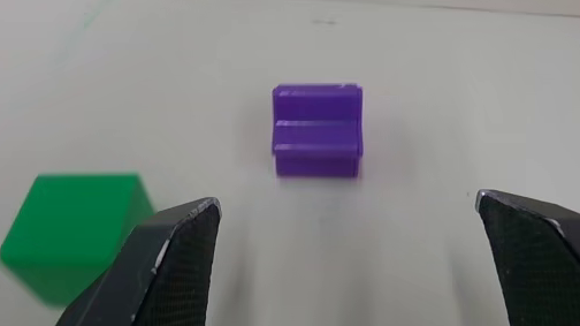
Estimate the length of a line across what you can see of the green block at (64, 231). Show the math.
Real span: about 3.3 cm
Edge pixels: (23, 281), (113, 173)
Apparent span = sqrt((113 - 23)^2 + (281 - 173)^2) = 141 px
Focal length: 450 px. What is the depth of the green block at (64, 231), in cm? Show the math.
Depth = focal length * real span / apparent span = 450 * 3.3 / 141 = 10.5 cm
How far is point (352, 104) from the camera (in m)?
0.15
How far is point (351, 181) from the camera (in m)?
0.15
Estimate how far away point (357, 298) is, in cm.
12.4
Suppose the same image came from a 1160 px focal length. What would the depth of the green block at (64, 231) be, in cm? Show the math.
Depth = focal length * real span / apparent span = 1160 * 3.3 / 141 = 27.1 cm
